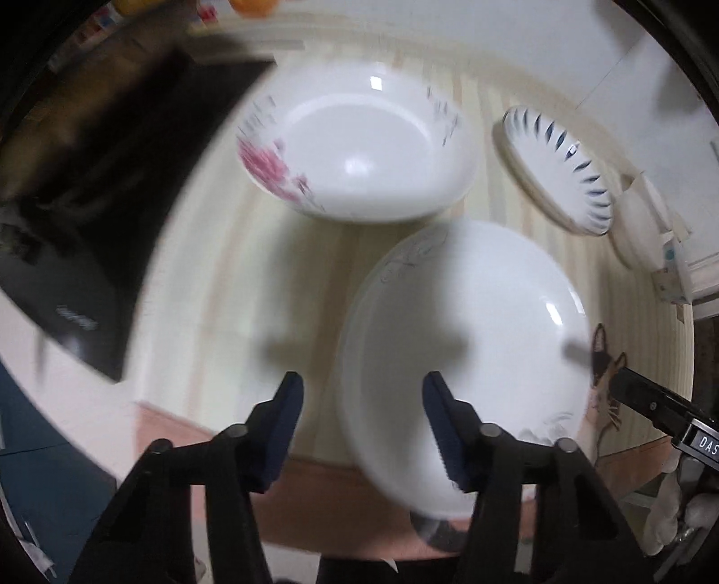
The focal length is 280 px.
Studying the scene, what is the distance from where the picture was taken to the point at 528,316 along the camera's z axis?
0.200m

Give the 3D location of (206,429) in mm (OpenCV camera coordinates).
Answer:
(-107, 87, 155)

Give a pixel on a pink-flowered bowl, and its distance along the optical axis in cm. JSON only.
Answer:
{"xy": [360, 144], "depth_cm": 22.0}

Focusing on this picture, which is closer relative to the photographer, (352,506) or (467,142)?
(352,506)

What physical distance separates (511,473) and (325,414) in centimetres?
13.5

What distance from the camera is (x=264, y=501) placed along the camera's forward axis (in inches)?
5.80

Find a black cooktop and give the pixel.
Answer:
(90, 252)

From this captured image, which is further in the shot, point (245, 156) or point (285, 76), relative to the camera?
point (285, 76)

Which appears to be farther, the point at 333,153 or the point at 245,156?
the point at 333,153

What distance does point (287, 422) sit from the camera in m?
0.089

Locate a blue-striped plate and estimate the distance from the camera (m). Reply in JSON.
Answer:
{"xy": [557, 171], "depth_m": 0.249}

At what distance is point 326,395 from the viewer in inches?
6.79

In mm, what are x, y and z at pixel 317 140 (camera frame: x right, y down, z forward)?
(-39, -151, 217)

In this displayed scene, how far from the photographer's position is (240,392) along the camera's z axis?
166mm

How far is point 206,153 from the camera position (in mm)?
201

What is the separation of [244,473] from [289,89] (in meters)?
0.331

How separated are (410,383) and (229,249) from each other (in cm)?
16.3

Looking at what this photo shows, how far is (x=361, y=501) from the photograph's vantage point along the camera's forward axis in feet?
0.512

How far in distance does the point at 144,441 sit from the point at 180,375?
0.069m

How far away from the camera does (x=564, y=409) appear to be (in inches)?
6.72
